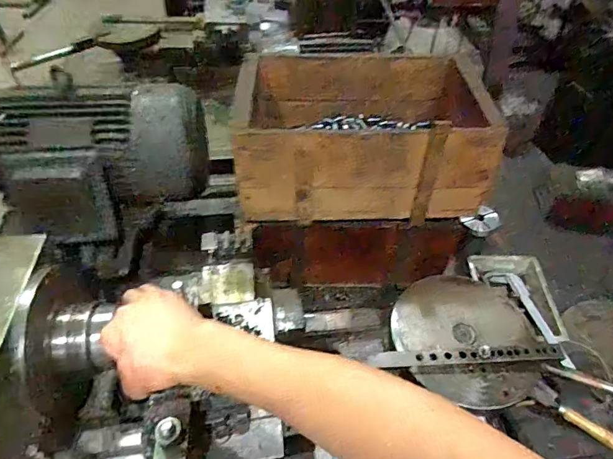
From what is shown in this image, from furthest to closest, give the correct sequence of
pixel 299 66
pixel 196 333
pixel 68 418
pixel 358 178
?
pixel 299 66 → pixel 358 178 → pixel 68 418 → pixel 196 333

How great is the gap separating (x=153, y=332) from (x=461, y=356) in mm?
357

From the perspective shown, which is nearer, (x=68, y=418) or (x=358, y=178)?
(x=68, y=418)

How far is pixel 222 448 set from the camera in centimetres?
40.4

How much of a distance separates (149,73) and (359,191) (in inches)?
37.63

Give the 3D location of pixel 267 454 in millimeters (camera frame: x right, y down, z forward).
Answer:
(-35, 207, 399)

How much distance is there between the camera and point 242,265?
59.7cm

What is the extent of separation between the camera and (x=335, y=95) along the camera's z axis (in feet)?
2.417

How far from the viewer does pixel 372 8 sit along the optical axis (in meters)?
1.183

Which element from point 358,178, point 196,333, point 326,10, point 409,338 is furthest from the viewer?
point 326,10

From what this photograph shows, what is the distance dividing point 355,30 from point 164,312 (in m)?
1.049

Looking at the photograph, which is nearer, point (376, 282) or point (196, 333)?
point (196, 333)

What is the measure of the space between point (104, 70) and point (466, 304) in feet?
4.547

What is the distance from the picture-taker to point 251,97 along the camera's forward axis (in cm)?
72.4

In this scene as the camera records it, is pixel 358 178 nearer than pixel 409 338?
No

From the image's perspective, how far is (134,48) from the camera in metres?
1.254

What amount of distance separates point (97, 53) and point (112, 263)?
102.6 cm

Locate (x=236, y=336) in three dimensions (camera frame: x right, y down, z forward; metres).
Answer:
(-0.055, 0.086, 0.348)

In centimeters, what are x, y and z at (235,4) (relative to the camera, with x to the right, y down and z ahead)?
(-19.8, -63.8, 123.4)

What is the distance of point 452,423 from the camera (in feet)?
0.883

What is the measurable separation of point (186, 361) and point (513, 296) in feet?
1.971

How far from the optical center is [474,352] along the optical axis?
51.6cm

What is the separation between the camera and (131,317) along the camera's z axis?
383mm
